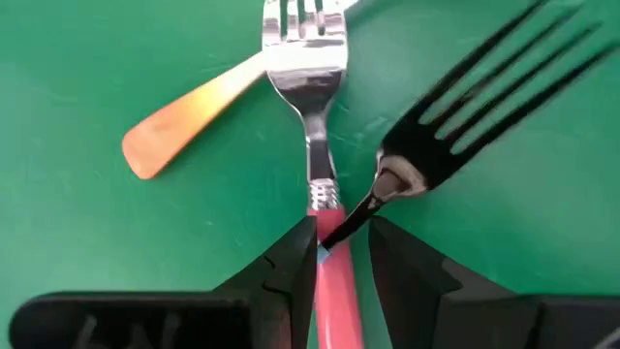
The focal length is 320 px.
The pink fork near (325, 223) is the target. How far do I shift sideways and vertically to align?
left by 0.007 m, up by 0.000 m

